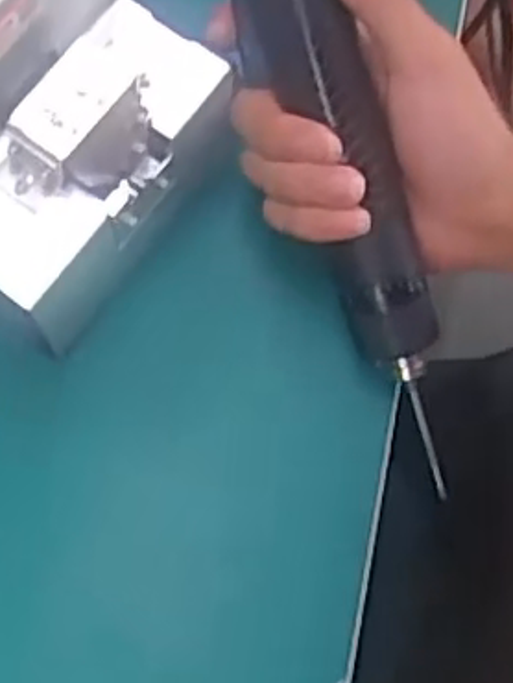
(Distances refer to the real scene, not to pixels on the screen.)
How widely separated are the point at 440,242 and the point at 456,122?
47mm

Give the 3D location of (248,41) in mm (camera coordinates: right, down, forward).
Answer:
(-3, -117, 418)

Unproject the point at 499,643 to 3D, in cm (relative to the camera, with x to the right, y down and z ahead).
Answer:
(12.0, 14.9, 58.0)

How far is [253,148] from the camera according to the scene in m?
0.423

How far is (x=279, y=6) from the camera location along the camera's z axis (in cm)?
40.3

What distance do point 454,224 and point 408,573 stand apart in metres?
0.231

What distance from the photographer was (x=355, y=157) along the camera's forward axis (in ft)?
1.355

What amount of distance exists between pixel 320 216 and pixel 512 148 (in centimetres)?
8.1

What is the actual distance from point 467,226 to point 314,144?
7.1cm

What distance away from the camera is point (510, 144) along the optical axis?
424 millimetres

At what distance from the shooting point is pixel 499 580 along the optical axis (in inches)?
23.07

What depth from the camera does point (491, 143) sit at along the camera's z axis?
1.385 ft

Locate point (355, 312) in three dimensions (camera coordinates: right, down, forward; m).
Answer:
(0.037, -0.012, 0.424)

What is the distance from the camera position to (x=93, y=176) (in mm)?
385

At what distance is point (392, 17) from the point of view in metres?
0.395

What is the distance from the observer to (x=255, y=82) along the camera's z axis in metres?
0.425
